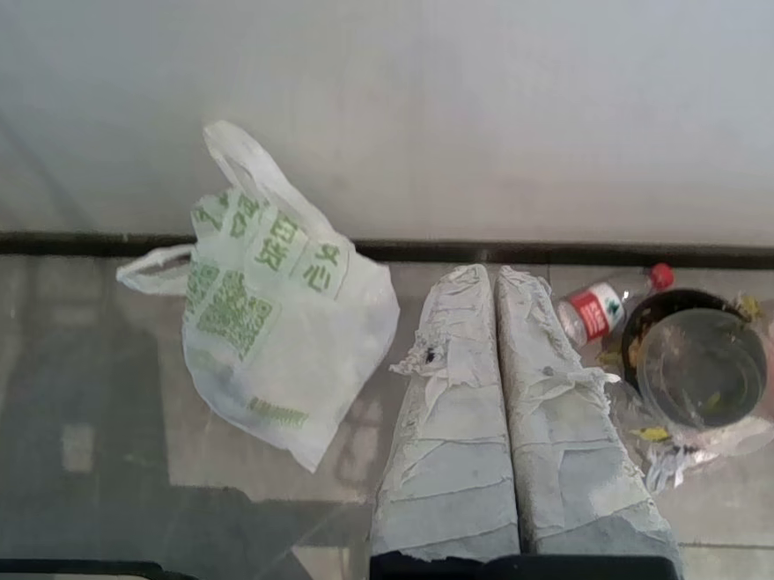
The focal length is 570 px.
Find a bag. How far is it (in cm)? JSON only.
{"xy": [292, 311], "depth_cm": 54.7}
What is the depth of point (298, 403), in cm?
60.5
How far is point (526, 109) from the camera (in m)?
0.55
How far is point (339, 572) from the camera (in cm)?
63.7
